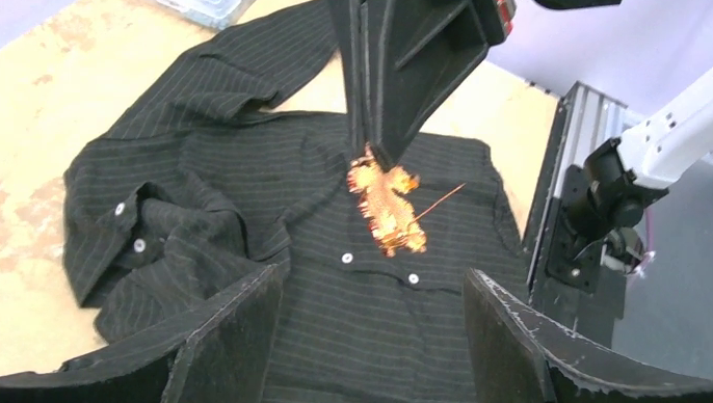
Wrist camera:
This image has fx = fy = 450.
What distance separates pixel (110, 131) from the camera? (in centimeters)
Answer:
52.7 centimeters
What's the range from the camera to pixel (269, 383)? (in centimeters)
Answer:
44.3 centimeters
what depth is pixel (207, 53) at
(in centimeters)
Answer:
64.0 centimeters
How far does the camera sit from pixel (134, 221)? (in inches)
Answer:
16.0 inches
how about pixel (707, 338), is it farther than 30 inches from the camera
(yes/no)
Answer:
no
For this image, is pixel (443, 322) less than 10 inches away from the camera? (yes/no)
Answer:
no
